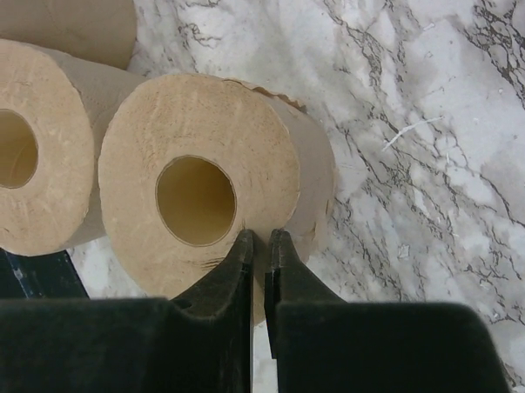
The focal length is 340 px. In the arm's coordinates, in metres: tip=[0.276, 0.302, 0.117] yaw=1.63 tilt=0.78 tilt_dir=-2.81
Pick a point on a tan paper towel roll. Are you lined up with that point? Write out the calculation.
Tan paper towel roll: pixel (61, 99)
Where the gripper would land if lowered vertically: (305, 201)
Error right in the image ≈ -0.100 m
Error up in the image ≈ 0.062 m
Image right, in the arm's axes = (cos(yaw), sin(yaw)) = (cos(1.63), sin(1.63)) = (-0.059, 0.998)
Image up, in the arm's axes = (-sin(yaw), cos(yaw)) = (-0.998, -0.059)
Move = error right * image right + error up * image up = -0.100 * (-0.059, 0.998) + 0.062 * (-0.998, -0.059) = (-0.056, -0.103) m
Target = tip + move = (0.276, 0.302) + (-0.056, -0.103) = (0.220, 0.199) m
Distance to move = sqrt((-0.056)^2 + (-0.103)^2) = 0.117 m
Lined up (within 0.02 m)? 0.117 >= 0.02, so no
